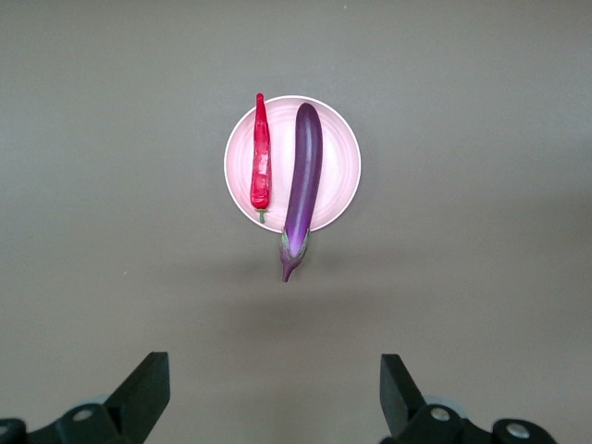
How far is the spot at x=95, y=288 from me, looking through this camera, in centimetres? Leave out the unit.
56.9
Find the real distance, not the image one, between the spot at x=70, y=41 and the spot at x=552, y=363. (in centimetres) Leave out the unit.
89.7
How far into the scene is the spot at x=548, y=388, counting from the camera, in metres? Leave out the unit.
0.584
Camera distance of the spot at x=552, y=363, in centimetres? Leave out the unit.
57.8
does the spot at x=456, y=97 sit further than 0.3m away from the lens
yes
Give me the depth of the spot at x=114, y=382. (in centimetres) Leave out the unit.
58.9
